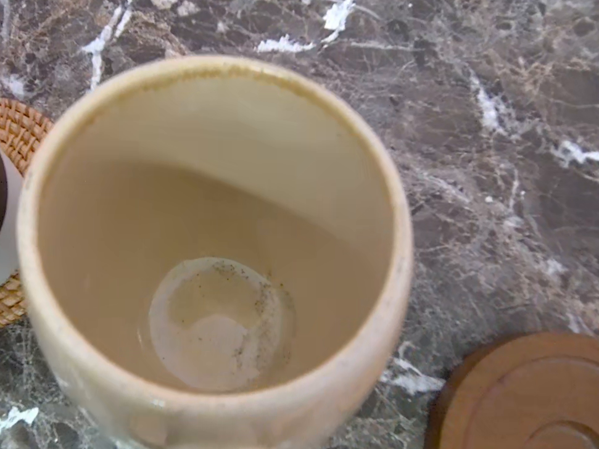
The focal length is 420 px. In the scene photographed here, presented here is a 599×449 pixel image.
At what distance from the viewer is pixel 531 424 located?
0.188 metres

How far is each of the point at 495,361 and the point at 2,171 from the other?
0.208 metres

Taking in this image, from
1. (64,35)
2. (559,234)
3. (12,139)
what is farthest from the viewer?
(559,234)

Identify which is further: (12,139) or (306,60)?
(306,60)

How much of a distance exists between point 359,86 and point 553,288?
0.405 ft

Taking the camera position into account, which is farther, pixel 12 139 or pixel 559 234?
pixel 559 234

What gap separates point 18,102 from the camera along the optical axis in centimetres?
18.4

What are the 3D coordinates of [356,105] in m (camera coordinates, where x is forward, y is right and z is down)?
(0.217, 0.025, -0.053)

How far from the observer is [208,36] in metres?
0.211

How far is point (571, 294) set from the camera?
21.4cm

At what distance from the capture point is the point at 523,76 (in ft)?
0.774

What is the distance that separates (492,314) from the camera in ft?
0.671

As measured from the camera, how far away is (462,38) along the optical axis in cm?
23.6

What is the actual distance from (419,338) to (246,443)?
0.134m

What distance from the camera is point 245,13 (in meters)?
0.218

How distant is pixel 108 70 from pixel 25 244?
0.149m

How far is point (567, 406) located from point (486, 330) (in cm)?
3.9

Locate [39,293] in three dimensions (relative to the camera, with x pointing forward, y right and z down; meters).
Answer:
(0.071, -0.050, 0.012)

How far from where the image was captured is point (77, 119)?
0.302 ft

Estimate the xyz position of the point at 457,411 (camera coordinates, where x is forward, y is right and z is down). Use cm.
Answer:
(18.1, 6.2, 7.1)

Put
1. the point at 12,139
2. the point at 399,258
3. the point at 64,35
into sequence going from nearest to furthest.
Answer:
the point at 399,258 → the point at 12,139 → the point at 64,35

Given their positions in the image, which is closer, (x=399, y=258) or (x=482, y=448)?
(x=399, y=258)

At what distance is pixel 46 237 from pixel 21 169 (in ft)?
0.388
